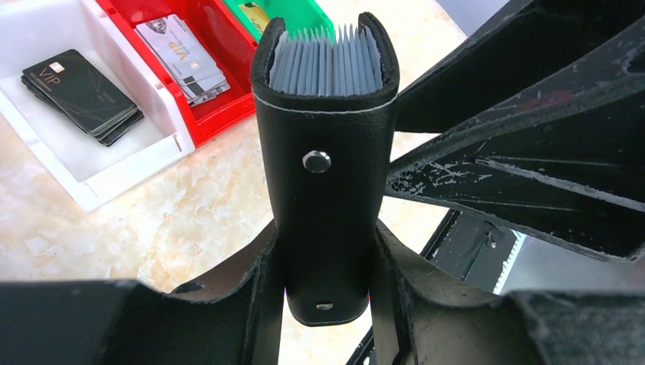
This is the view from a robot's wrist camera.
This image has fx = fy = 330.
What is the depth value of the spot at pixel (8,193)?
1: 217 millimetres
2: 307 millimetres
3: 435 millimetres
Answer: 2
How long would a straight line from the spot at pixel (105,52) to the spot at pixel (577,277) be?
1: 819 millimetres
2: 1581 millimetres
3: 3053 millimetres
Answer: 1
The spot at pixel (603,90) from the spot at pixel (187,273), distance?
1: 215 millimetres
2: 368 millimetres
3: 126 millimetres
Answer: 2
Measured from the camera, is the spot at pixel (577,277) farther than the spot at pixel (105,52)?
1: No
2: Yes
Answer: 2
